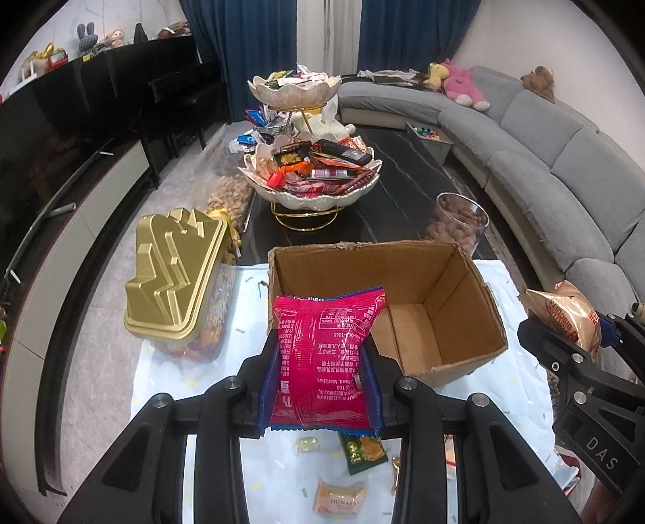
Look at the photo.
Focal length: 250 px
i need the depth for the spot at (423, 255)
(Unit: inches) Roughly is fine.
11
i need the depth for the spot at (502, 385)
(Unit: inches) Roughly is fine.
12
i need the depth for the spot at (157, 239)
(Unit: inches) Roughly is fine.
10
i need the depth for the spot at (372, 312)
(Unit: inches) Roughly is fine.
4
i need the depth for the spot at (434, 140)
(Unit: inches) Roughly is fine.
52
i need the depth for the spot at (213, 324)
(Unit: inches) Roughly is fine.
13
